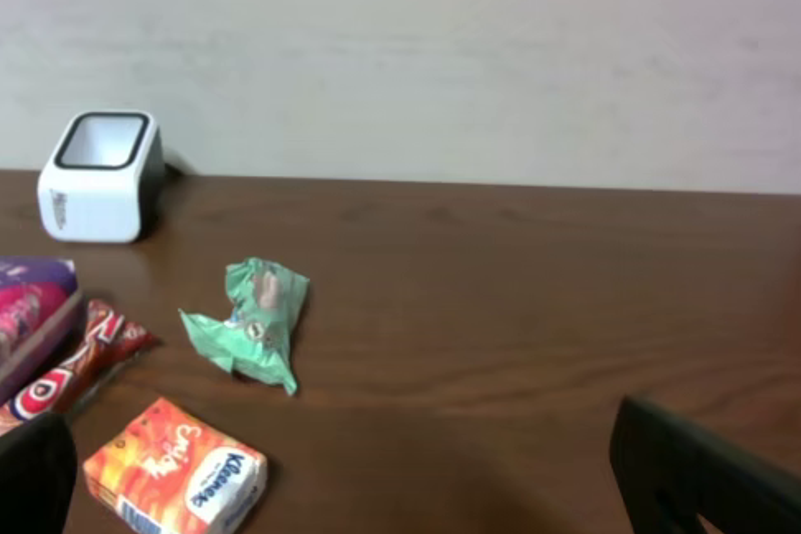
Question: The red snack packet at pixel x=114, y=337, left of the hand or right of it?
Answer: Left.

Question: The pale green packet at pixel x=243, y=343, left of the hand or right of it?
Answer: Left.

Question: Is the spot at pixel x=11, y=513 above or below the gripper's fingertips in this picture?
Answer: In the picture, the spot at pixel x=11, y=513 is below the gripper's fingertips.

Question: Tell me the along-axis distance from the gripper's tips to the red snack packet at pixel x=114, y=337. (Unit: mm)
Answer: The red snack packet at pixel x=114, y=337 is 205 millimetres ahead.

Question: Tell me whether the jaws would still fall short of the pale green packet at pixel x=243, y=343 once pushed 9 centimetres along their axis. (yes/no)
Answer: yes

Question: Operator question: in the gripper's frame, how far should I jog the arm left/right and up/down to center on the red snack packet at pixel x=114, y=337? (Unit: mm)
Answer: To line the gripper up with the red snack packet at pixel x=114, y=337 in its own frame, it should move 134 millimetres left and 107 millimetres down.

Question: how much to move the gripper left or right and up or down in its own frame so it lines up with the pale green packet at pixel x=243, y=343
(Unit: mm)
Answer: To line the gripper up with the pale green packet at pixel x=243, y=343 in its own frame, it should move 53 millimetres left and 103 millimetres down.

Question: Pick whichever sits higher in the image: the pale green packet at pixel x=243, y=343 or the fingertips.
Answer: In the image, the pale green packet at pixel x=243, y=343 appears higher than the fingertips.

